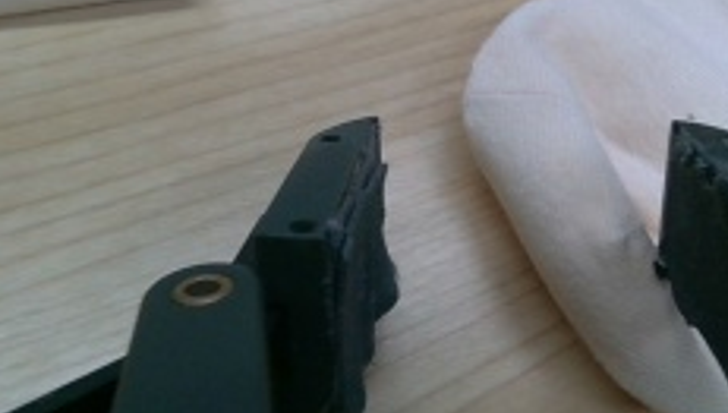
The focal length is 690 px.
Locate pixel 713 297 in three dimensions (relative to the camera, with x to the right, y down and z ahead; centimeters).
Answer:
(4.3, 1.1, 8.0)

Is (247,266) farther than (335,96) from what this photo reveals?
No

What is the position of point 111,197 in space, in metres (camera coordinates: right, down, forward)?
(-0.041, -0.002, 0.121)

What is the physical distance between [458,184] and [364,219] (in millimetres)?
46

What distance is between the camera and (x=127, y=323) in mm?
111

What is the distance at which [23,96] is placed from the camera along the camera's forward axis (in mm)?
128

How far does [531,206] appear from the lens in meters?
0.099

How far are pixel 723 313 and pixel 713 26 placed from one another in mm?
89

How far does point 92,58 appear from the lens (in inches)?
5.22

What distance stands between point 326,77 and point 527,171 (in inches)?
2.01

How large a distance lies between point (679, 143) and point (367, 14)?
7.5 cm

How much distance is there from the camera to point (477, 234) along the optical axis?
0.397 feet

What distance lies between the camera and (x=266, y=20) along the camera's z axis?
0.139m

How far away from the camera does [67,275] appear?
114 mm

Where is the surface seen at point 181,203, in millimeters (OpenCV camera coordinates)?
(-30, -1, 121)

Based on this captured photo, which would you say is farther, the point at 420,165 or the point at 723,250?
the point at 420,165

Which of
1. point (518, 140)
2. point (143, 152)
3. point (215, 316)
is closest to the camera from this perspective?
point (215, 316)

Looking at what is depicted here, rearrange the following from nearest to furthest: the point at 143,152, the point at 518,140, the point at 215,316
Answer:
the point at 215,316, the point at 518,140, the point at 143,152

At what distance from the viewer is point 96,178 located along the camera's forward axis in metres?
0.122

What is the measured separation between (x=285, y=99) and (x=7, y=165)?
0.047 m

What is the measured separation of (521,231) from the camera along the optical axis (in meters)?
0.107

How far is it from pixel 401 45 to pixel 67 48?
0.062m

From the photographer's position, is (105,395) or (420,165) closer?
(105,395)
